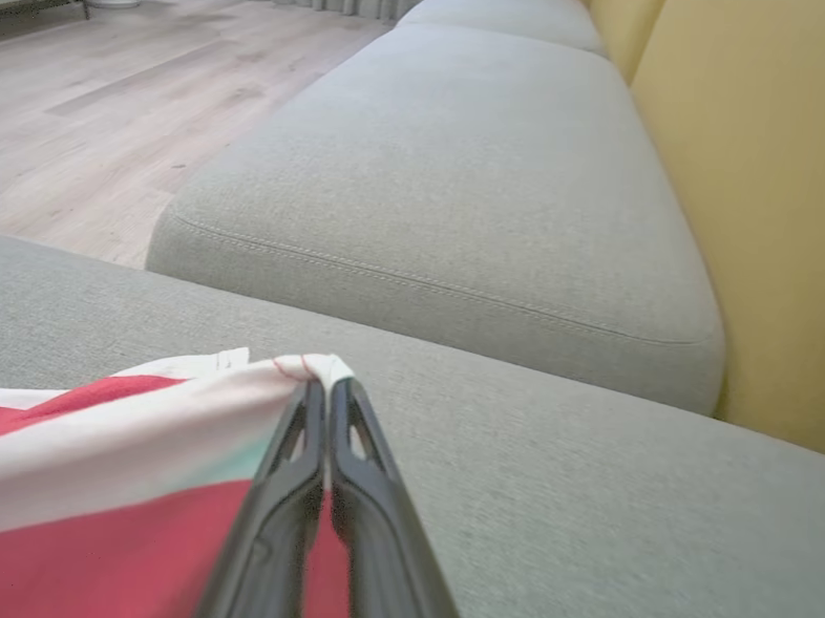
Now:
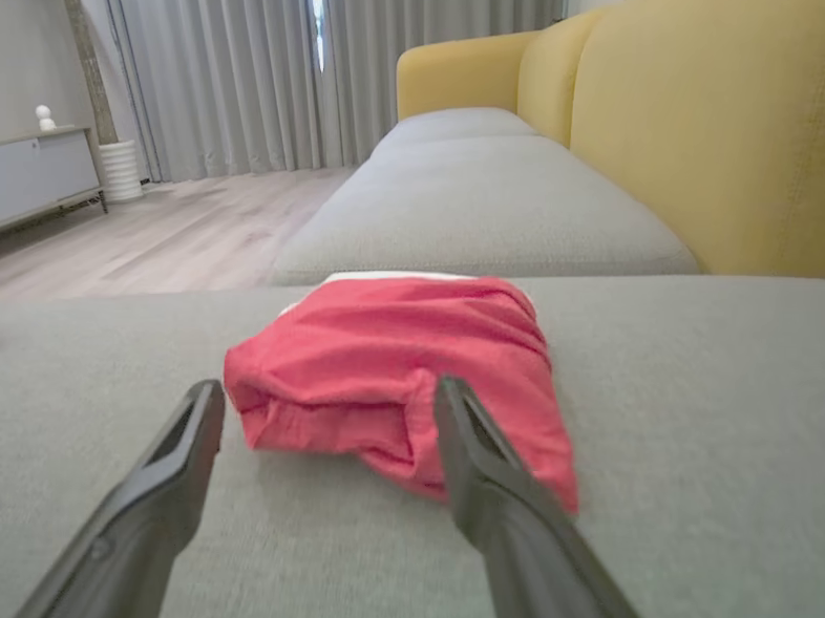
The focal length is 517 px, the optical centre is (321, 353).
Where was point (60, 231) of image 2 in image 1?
[27, 31]
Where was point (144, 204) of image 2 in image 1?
[135, 15]
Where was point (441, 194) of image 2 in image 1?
[430, 139]
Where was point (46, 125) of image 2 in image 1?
out of view
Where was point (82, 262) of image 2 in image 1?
[35, 82]
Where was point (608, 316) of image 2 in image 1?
[535, 574]
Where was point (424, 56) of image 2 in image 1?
out of view
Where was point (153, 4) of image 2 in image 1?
out of view
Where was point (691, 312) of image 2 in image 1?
[676, 596]
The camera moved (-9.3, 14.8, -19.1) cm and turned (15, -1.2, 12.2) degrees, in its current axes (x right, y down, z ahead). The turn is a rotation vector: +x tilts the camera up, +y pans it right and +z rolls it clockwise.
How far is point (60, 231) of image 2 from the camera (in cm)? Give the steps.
In image 1: (27, 31)
Lens distortion: too large to triangulate
Depth ≈ 282.3 cm
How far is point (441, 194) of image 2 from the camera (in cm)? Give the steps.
In image 1: (430, 139)
Lens distortion: small
With the camera's turn undone = (430, 139) rotated by (-15, 1.2, -12.2) degrees = (402, 266)
Disparity in y = 266 - 194 = 72 px
Pixels from centre = 266 - 353 = -87 px
Depth = (focal length × move down - pixels from centre × move ahead) / disparity = (517 × 14.8 - (-87) × (-19.1)) / 72 = (7651.6 - 1661.7) / 72 = 5989.9 / 72 = 83.2 cm
